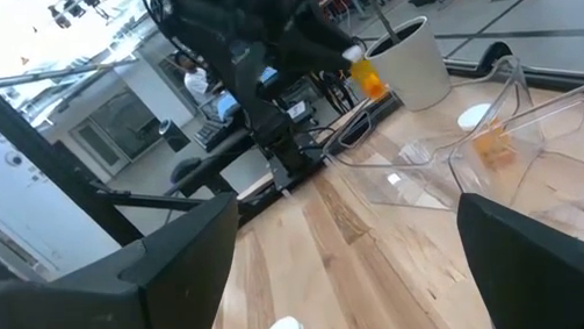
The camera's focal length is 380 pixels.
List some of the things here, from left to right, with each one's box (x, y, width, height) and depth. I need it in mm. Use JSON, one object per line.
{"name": "black keyboard", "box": [194, 121, 39, 31], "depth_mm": 1330}
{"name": "clear plastic bin", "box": [325, 57, 207, 153], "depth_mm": 626}
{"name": "white plant pot", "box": [366, 16, 84, 96], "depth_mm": 677}

